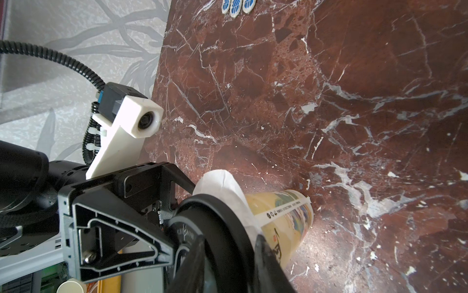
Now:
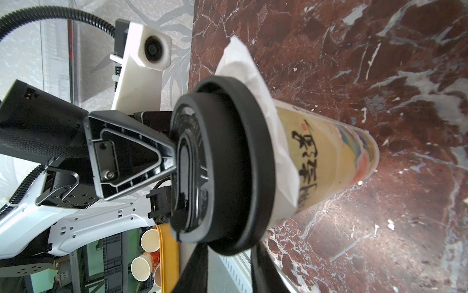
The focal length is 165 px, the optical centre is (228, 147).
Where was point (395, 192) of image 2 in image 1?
[321, 245]
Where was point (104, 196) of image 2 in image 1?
[82, 279]
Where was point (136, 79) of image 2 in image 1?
[120, 143]
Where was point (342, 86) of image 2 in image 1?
[296, 157]
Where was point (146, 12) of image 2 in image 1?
[110, 4]
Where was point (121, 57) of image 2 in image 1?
[108, 121]
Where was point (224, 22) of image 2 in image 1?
[201, 51]
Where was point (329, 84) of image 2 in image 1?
[287, 152]
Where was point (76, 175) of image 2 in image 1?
[19, 227]
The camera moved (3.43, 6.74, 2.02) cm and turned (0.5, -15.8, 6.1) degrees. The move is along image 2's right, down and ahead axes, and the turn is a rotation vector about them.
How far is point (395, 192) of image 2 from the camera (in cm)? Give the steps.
Same point in image 1: (321, 245)
Lens distortion: small, but non-square pixels can throw off triangulation
Estimated depth ≈ 15.3 cm
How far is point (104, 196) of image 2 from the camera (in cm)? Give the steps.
Same point in image 1: (82, 279)
Lens distortion: small, but non-square pixels can throw off triangulation
Estimated depth ≈ 12.5 cm
